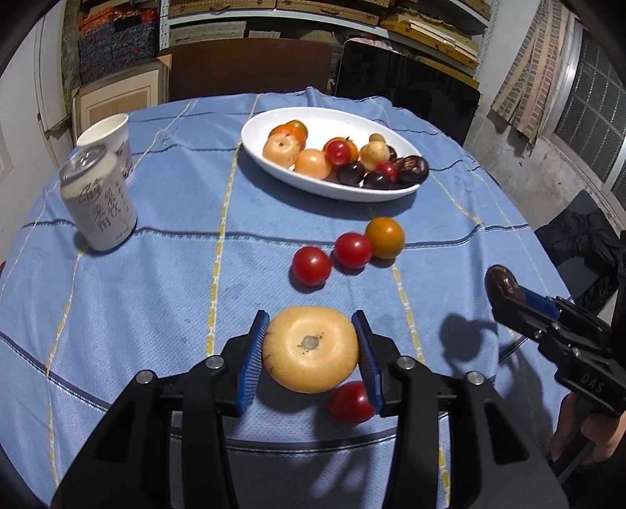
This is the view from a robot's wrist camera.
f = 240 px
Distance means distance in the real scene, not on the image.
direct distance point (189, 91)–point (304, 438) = 1.368m.
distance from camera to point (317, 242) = 0.220m.
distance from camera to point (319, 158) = 0.249m.
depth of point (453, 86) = 0.986m.
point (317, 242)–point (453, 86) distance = 1.549m.
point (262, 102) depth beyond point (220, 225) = 0.227m.
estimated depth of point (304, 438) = 0.121m.
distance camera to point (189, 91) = 0.887m.
